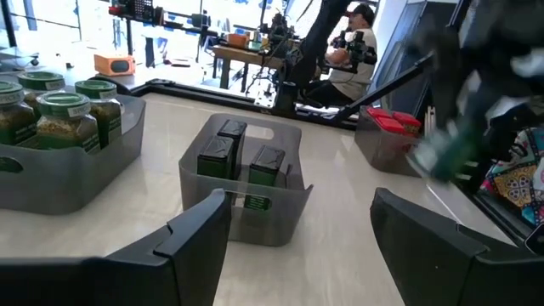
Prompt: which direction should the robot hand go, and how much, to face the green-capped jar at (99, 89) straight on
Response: 277mm left; 9mm up

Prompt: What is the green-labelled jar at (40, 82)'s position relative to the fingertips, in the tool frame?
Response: 320mm left; 24mm up; 273mm forward

